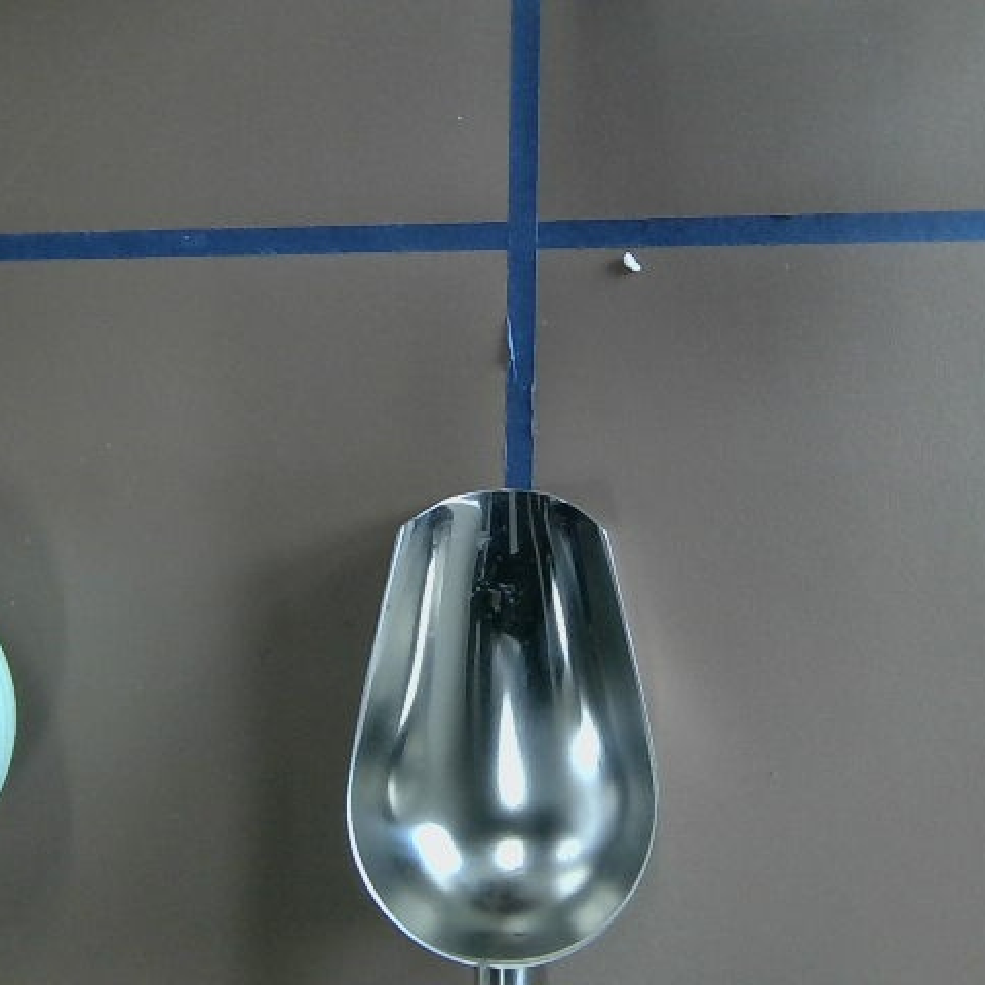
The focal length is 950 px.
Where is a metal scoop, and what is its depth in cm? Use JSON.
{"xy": [497, 739], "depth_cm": 30.9}
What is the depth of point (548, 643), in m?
0.314
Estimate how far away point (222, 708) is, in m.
0.350
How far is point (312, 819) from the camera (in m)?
0.346
